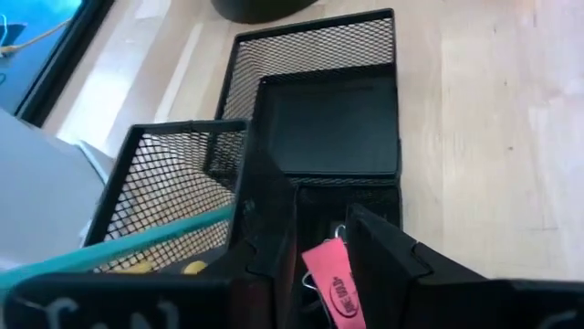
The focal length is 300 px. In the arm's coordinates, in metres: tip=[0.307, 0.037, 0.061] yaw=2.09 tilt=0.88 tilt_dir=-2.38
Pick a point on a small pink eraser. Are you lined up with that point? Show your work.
Small pink eraser: pixel (325, 259)
Going straight down, the gripper lands at: (345, 256)
Error right in the image ≈ -0.004 m
Error up in the image ≈ -0.008 m
Image right, in the arm's axes = (cos(yaw), sin(yaw)) = (cos(2.09), sin(2.09)) = (-0.496, 0.868)
Image up, in the arm's axes = (-sin(yaw), cos(yaw)) = (-0.868, -0.496)
Move = error right × image right + error up × image up = -0.004 × (-0.496, 0.868) + (-0.008) × (-0.868, -0.496) = (0.009, 0.000) m
New position = tip + move = (0.307, 0.037) + (0.009, 0.000) = (0.316, 0.037) m
Length of the move = √(0.009² + 0.000²) = 0.009 m
Lined up (within 0.02 m)? 0.009 < 0.02, so yes
